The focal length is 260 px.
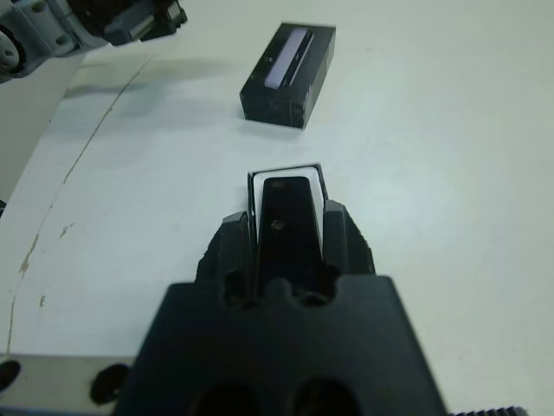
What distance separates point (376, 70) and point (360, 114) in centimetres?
6.2

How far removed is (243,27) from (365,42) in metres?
0.143

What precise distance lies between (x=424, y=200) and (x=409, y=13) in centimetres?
24.9

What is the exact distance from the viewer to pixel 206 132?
8.78 inches

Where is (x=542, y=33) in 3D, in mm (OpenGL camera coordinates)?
(271, 200, -253)

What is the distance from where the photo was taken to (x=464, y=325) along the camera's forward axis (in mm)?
138

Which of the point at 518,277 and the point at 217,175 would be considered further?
the point at 217,175

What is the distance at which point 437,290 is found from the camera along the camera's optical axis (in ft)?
0.484

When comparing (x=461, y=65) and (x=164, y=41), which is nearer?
(x=461, y=65)

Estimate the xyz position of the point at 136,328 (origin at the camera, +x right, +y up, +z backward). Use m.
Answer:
(-0.088, -0.063, -0.151)

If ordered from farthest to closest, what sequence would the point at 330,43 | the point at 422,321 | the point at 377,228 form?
the point at 330,43, the point at 377,228, the point at 422,321

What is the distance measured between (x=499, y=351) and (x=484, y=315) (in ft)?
0.059

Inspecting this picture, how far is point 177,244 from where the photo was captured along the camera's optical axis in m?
0.174

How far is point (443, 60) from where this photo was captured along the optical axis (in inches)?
9.49

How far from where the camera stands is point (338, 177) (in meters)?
0.189

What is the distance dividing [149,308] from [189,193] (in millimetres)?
83

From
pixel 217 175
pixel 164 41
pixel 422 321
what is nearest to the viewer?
pixel 422 321

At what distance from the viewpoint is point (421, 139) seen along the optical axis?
200mm

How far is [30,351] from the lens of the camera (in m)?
0.150

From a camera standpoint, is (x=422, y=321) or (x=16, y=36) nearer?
(x=422, y=321)

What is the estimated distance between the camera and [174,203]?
0.626 ft

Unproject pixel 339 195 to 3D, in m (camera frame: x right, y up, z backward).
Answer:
(0.038, 0.019, -0.182)
